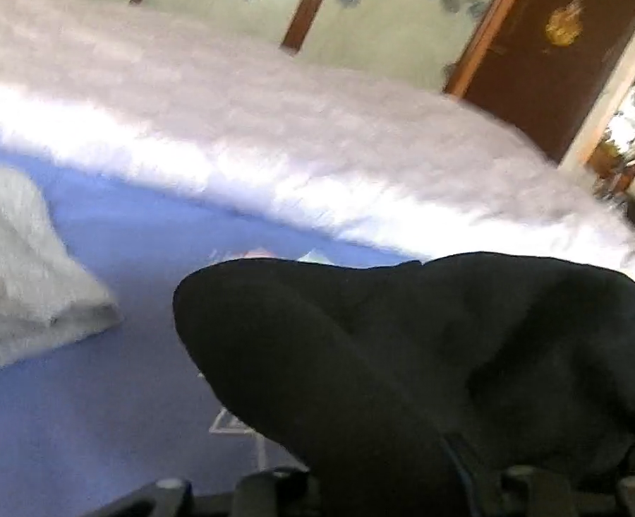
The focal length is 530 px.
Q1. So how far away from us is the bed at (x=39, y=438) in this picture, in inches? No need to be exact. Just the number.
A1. 12

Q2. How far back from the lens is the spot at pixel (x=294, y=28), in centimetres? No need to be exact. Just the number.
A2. 192

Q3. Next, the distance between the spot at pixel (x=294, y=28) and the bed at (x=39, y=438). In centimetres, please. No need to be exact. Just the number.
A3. 191

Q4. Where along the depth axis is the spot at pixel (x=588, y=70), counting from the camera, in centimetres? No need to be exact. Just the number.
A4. 245

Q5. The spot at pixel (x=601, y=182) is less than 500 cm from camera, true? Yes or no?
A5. Yes.

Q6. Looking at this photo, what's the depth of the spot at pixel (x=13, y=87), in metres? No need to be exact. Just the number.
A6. 0.60

